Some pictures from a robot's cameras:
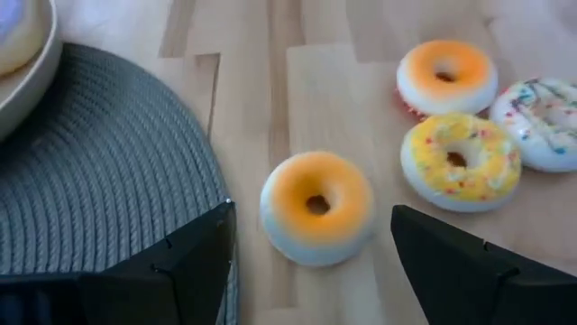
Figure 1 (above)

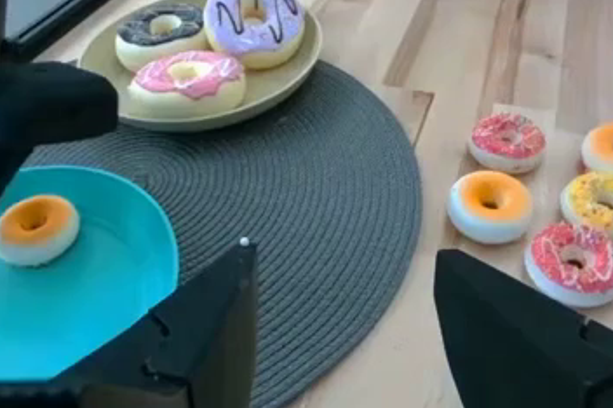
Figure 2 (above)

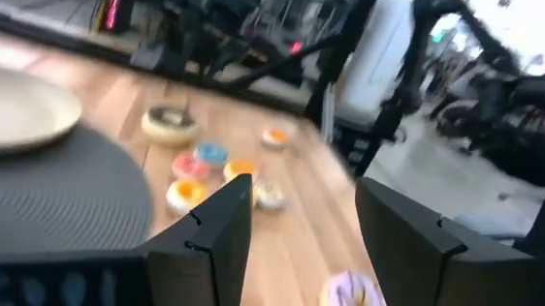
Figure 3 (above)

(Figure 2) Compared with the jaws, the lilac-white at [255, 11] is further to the left in the image.
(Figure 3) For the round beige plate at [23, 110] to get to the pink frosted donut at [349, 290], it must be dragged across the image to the right.
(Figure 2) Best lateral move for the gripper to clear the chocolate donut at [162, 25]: right.
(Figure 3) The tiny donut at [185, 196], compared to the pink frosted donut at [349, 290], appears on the left side in the image.
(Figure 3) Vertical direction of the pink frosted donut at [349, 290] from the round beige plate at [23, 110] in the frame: down
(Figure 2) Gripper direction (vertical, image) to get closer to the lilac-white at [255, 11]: up.
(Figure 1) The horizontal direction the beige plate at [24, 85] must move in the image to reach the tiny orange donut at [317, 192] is right.
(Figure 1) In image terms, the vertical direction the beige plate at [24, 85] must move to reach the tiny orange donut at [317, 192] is down.
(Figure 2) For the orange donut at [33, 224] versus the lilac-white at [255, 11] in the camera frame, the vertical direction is down.
